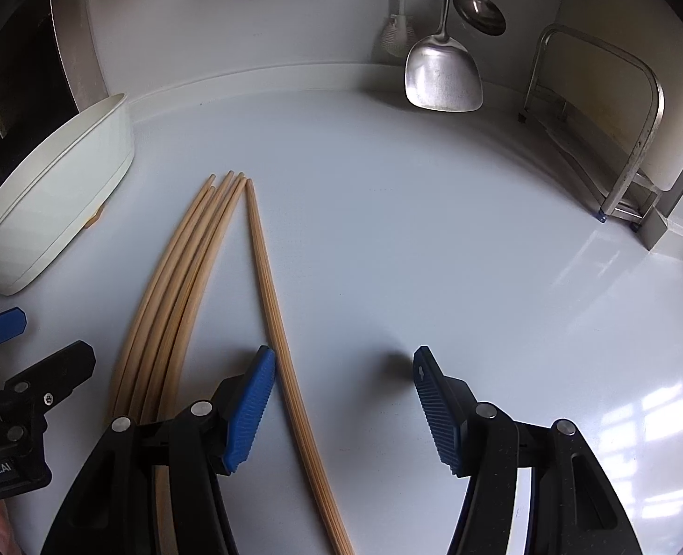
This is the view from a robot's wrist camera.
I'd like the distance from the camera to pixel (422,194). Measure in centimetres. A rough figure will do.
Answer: 19 centimetres
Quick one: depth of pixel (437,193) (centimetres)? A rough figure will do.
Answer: 19 centimetres
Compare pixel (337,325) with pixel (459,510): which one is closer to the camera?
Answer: pixel (459,510)
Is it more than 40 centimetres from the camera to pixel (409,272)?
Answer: no
